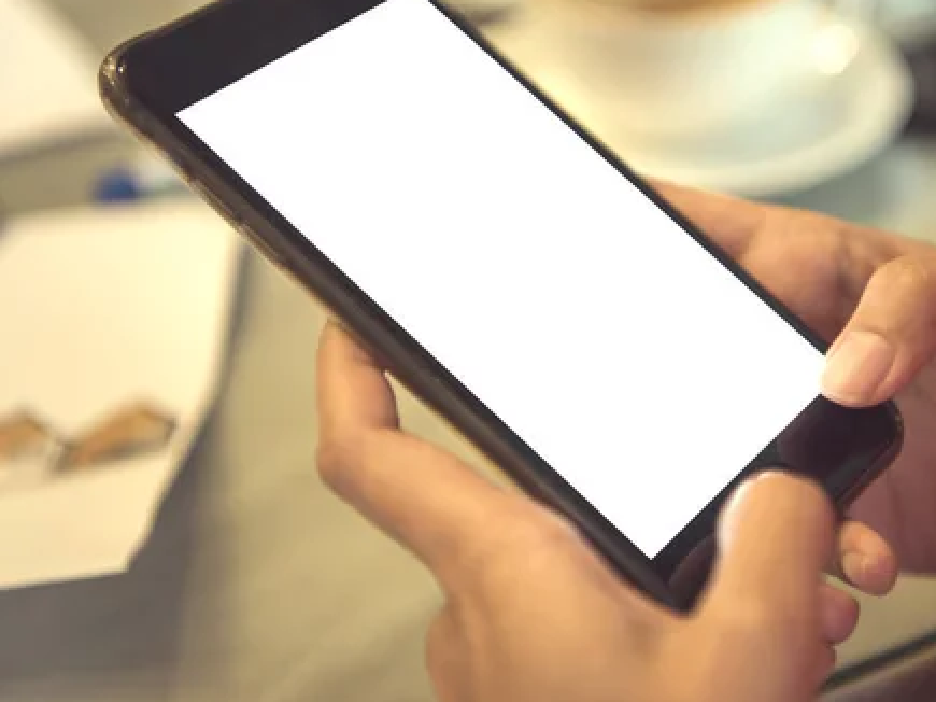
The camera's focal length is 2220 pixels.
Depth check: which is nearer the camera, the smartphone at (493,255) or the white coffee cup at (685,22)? the smartphone
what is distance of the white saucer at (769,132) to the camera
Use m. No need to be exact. roughly 0.62 metres
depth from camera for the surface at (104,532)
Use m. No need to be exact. roughly 0.49 metres
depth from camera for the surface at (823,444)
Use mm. roughly 444 millimetres
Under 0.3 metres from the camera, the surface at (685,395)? no
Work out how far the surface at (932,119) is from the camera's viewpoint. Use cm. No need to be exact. roughly 62 centimetres
